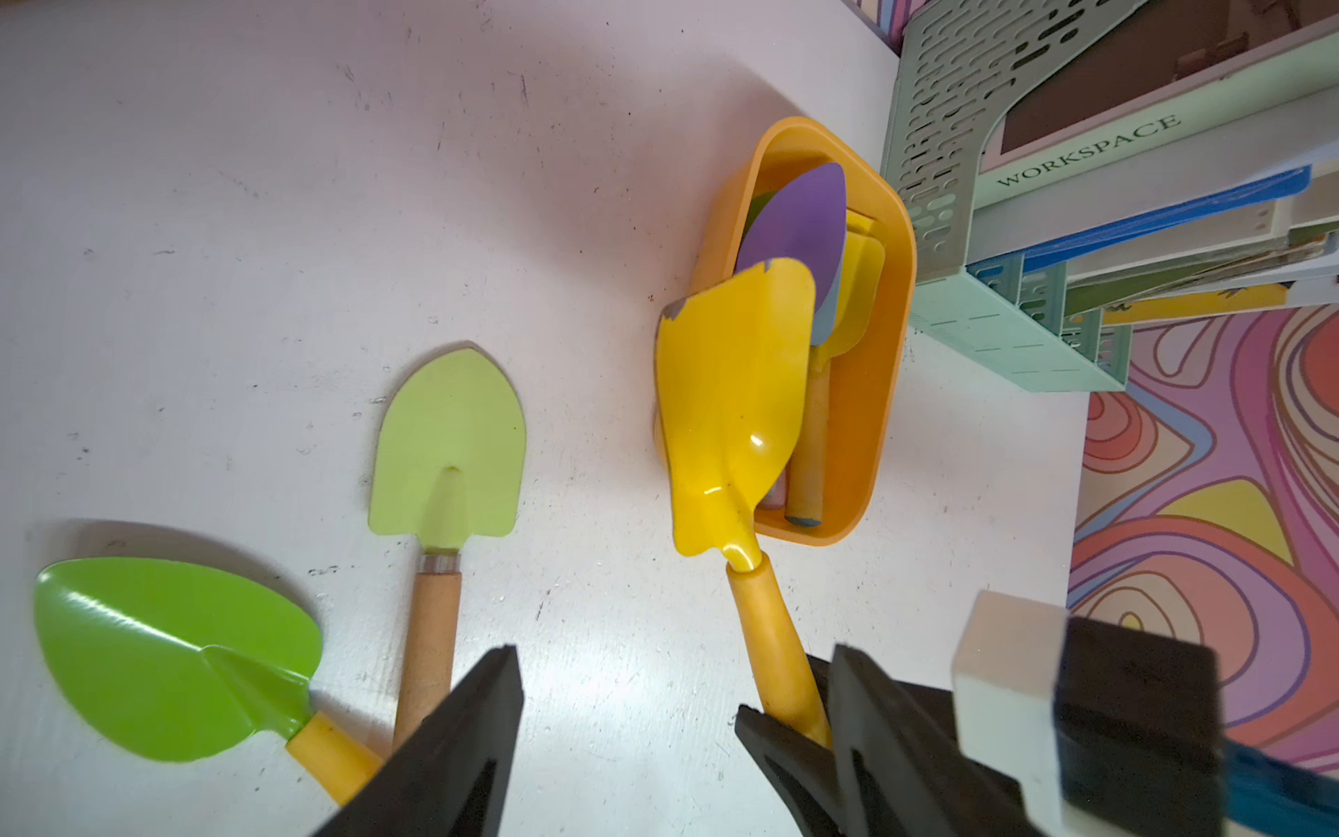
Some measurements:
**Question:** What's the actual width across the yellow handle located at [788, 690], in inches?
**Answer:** 0.8

